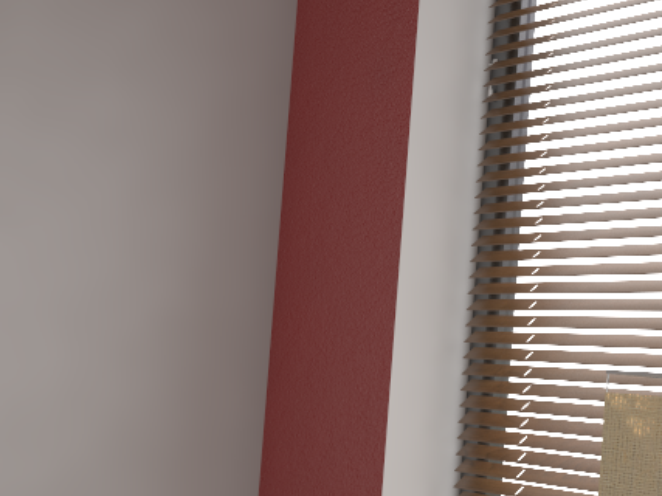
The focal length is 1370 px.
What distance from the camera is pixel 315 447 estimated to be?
3105mm

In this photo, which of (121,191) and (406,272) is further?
(121,191)

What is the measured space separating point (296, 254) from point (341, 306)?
0.24 m

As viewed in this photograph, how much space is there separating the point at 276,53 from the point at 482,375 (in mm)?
972

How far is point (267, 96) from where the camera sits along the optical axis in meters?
3.34

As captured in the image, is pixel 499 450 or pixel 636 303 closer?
pixel 636 303

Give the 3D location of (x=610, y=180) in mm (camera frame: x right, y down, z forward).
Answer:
(545, -134, 2667)

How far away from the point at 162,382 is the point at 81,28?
790 millimetres

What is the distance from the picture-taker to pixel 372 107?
3071 mm

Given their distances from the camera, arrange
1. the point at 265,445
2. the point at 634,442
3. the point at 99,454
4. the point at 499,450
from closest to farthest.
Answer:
1. the point at 634,442
2. the point at 499,450
3. the point at 99,454
4. the point at 265,445

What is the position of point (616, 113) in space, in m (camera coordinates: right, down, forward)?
(0.55, -0.26, 2.66)

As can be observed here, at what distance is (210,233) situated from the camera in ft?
10.6

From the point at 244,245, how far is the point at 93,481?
2.11ft

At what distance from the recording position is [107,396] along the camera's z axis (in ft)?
10.1

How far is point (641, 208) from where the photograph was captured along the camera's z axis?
2608mm

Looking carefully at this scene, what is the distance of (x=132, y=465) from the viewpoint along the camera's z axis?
312cm

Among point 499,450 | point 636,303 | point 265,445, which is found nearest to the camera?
point 636,303

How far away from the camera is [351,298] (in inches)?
120

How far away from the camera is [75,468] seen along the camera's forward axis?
9.99ft

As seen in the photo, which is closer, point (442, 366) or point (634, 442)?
point (634, 442)

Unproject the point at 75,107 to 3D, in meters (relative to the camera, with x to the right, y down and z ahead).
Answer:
(-0.54, -0.30, 3.08)

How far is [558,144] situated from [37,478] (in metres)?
1.31

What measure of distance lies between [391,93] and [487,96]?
8.7 inches
